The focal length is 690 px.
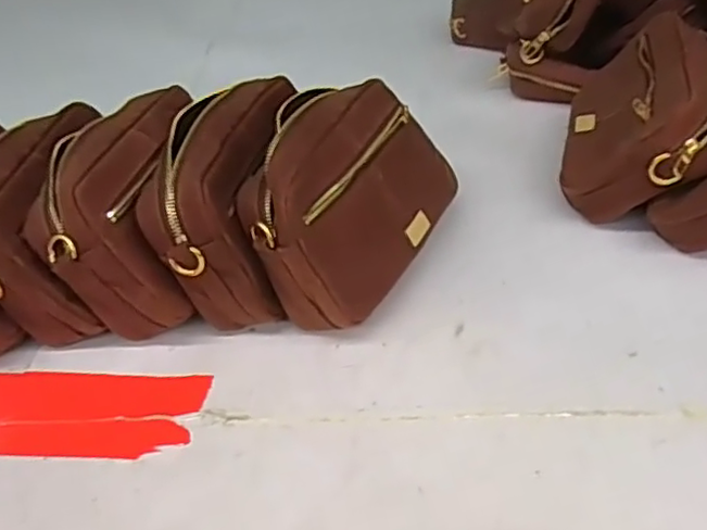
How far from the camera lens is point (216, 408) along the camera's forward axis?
45.0 centimetres

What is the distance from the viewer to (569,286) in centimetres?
50.6

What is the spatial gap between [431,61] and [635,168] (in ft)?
1.42

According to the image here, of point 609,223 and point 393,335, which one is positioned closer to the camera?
point 393,335

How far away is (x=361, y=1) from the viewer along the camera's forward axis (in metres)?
1.17

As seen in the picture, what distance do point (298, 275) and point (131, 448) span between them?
149 mm

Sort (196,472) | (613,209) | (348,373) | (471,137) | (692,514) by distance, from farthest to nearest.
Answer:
1. (471,137)
2. (613,209)
3. (348,373)
4. (196,472)
5. (692,514)

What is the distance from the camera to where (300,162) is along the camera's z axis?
1.439 feet

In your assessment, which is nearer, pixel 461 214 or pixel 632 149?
pixel 632 149

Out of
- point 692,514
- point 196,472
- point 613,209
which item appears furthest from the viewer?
point 613,209

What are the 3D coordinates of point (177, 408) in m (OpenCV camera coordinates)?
(-0.115, 0.094, 0.452)

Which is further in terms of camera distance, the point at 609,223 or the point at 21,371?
the point at 609,223

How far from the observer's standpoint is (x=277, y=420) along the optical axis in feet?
1.44

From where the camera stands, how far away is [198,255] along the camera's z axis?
450 mm

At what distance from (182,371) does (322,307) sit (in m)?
0.11

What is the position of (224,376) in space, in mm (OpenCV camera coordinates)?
(-88, 76, 472)

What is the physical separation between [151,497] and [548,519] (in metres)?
0.22

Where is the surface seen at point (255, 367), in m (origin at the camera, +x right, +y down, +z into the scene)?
(-0.067, 0.071, 0.477)

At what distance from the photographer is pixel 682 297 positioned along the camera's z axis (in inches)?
19.47

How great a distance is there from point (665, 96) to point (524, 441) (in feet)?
0.95

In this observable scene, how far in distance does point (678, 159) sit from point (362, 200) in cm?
23.0

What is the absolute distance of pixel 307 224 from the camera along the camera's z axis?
441 millimetres

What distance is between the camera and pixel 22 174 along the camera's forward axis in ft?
1.61
